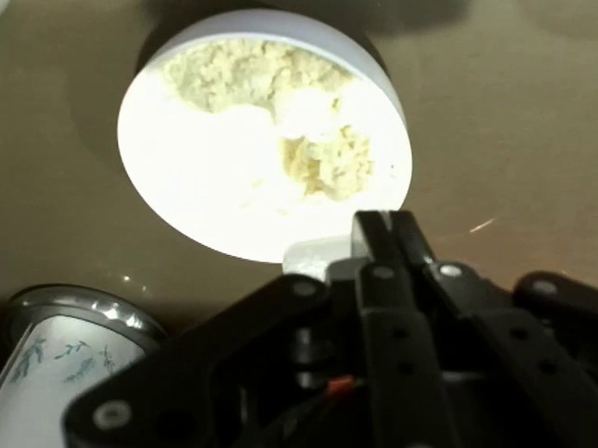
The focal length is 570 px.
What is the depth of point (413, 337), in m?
0.097
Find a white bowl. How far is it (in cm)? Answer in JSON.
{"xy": [245, 234], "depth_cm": 35.9}
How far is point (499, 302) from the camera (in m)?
0.116
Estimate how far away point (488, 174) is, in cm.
38.7
